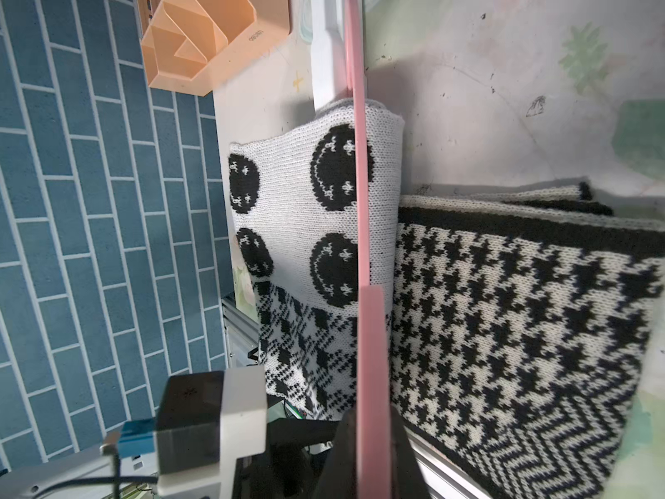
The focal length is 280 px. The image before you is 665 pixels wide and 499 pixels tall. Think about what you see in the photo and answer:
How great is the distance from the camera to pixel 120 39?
54.6cm

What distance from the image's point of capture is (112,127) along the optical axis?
55.6 cm

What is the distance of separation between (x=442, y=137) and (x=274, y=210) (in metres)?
0.170

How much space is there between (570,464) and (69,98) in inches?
30.55

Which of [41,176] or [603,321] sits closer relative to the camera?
[603,321]

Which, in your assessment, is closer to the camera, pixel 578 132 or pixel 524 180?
pixel 578 132

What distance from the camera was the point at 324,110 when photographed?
248 mm

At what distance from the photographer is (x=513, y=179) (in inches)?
7.48

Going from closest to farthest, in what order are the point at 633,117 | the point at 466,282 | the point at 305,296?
1. the point at 633,117
2. the point at 466,282
3. the point at 305,296

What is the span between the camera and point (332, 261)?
0.245 metres

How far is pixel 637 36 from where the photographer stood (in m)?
0.135

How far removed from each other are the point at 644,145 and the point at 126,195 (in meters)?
0.713

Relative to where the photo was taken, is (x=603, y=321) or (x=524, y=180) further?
(x=524, y=180)

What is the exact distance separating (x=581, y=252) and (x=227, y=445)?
0.230 m

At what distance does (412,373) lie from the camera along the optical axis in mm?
259

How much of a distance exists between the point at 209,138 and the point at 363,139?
57.0cm

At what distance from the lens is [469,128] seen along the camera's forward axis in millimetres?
210

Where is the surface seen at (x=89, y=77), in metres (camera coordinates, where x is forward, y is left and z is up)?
(0.530, 0.401, 0.267)

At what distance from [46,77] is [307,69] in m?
0.443

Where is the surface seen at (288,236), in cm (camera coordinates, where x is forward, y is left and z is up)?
(28.4, 4.1, 1.2)

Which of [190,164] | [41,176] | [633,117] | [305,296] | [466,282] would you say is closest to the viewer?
[633,117]

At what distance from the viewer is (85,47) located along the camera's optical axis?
52.2 cm

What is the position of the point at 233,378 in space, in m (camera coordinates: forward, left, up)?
(0.195, 0.065, -0.081)
